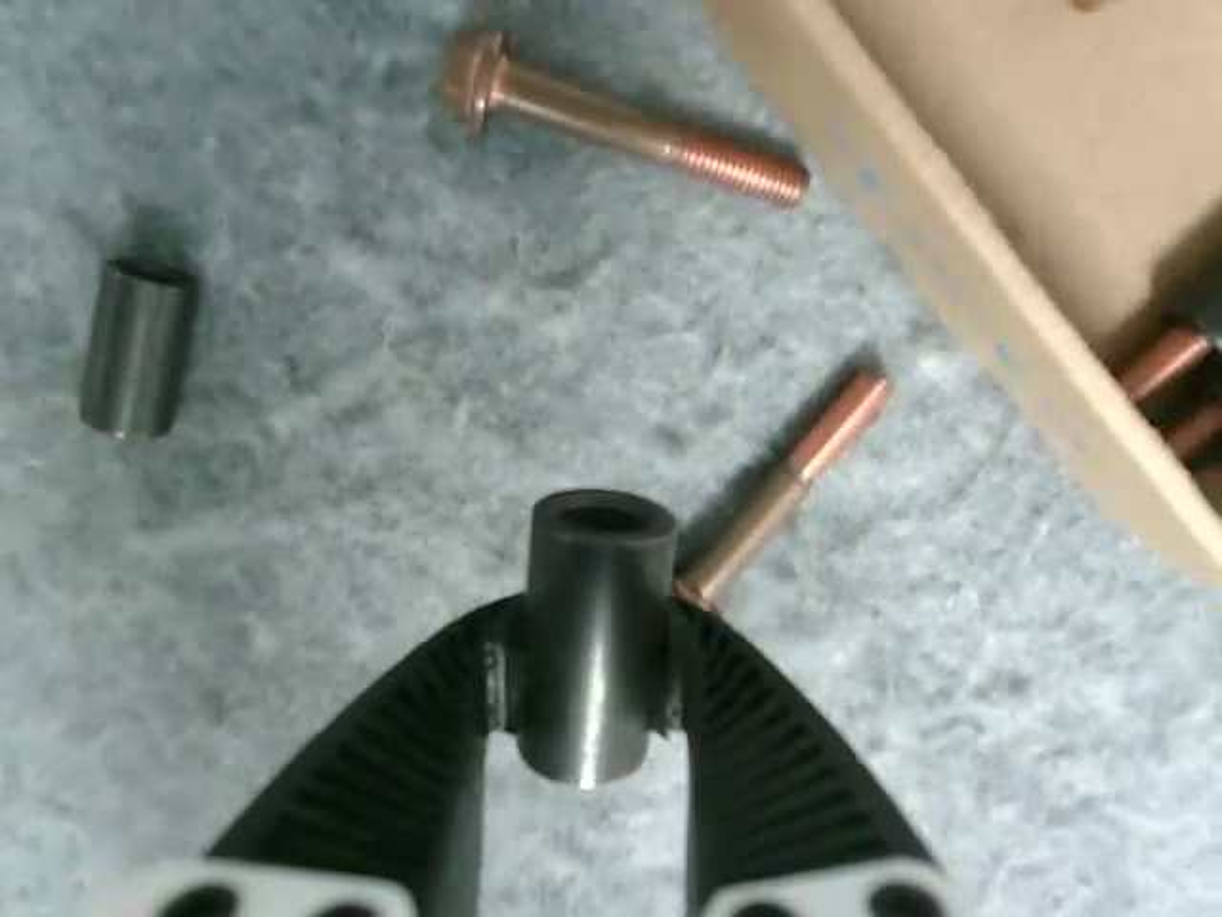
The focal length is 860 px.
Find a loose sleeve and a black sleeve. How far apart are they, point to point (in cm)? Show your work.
Loose sleeve: pixel (140, 344), depth ≈ 17.6 cm
Black sleeve: pixel (602, 575), depth ≈ 10.7 cm
Offset across the image ≈ 10.4 cm
Depth offset = 17.6 - 10.7 = 6.9 cm
Distance = √(offset across the image² + depth offset²) = √(10.4² + 6.9²) = 12.5 cm
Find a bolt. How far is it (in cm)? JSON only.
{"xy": [793, 476], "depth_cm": 19.2}
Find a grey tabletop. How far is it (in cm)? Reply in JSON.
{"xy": [346, 575], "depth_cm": 20.6}
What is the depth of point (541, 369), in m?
0.191
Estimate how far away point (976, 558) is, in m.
0.207
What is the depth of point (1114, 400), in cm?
14.3
